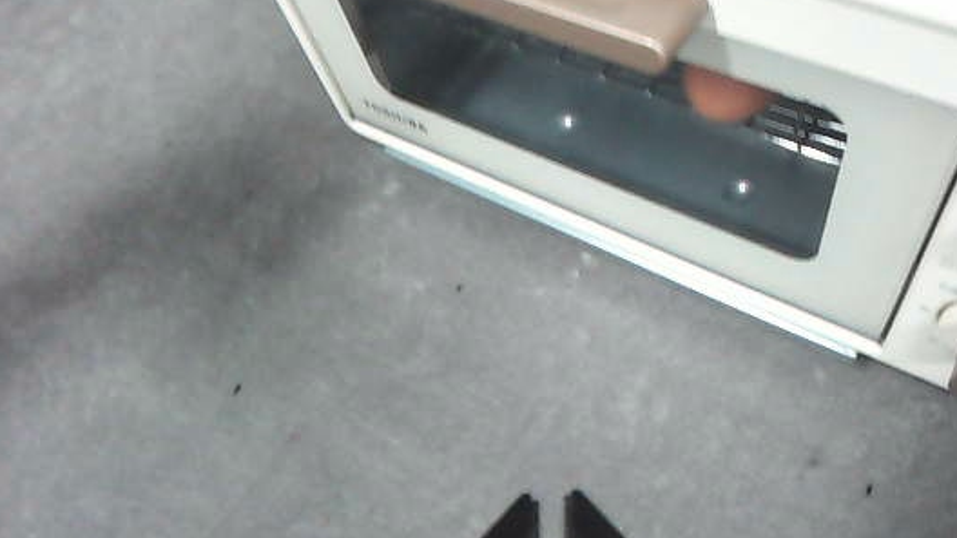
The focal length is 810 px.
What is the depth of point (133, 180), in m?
0.483
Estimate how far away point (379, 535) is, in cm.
36.3
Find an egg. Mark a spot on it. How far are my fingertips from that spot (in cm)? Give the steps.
Where the fingertips would meet: at (554, 517), depth ≈ 12.3 cm
Egg: at (724, 98), depth ≈ 29.0 cm
Ahead = object depth − fingertip depth = 29.0 − 12.3 = 16.7 cm
Right of the fingertips ≈ 6.2 cm
Down from the fingertips ≈ -10.9 cm
Straight-line distance = √(ahead² + right² + down²) = √(16.7² + 6.2² + (-10.9)²) = 20.9 cm
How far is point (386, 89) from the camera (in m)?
0.398
